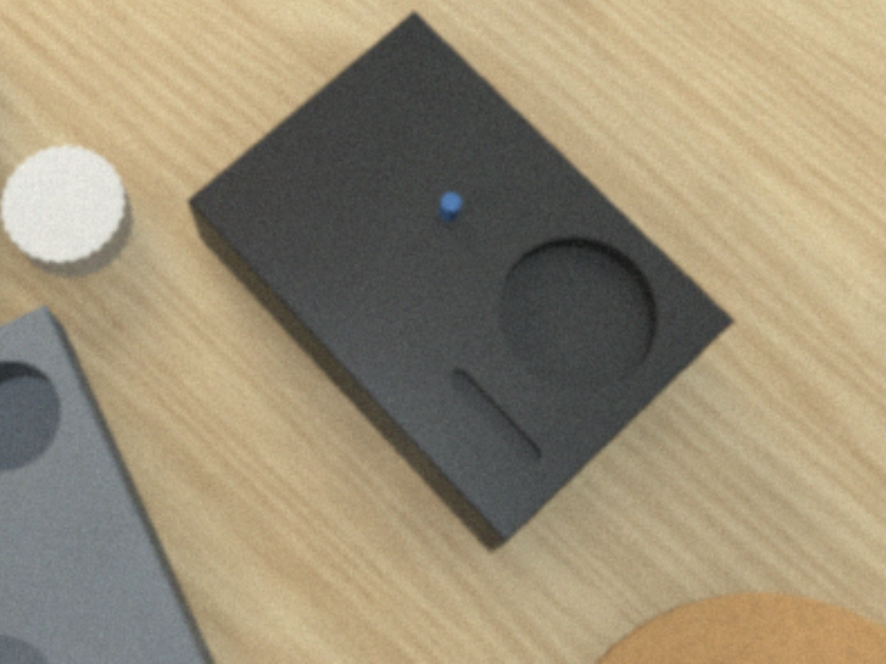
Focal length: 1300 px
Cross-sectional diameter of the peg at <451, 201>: 0.4 centimetres
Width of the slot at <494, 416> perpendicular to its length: 0.4 centimetres
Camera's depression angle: 76°
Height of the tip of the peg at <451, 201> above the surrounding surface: 0.7 centimetres
